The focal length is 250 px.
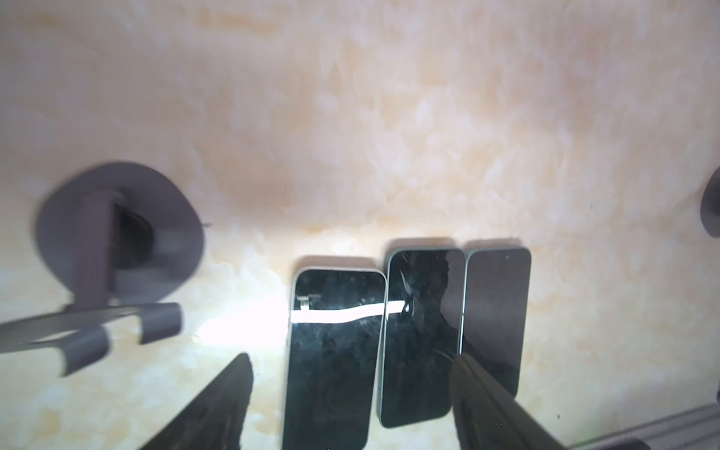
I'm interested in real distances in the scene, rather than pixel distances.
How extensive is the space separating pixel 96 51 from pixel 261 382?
0.222m

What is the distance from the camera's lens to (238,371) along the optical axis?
0.272 feet

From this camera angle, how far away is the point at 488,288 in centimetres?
22.6

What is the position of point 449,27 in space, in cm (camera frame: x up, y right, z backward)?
(14.6, 7.8, -19.9)

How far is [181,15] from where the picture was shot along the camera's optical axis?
0.153 meters

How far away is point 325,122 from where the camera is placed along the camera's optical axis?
18.1 cm

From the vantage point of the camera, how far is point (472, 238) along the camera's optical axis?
0.741 feet

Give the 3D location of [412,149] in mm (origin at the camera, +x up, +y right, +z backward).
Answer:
(57, 50, -201)

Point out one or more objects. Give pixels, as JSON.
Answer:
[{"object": "empty dark stand", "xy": [116, 242]}]

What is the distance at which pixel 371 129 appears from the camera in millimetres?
191

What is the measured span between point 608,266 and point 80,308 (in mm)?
441

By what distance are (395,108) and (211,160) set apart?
0.136m

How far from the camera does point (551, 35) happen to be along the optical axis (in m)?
0.225

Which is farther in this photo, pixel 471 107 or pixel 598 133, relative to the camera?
pixel 598 133

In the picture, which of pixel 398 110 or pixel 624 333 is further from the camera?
pixel 624 333

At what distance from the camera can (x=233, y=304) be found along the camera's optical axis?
0.177 m

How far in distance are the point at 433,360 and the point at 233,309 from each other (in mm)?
170

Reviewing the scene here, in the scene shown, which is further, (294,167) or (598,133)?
(598,133)
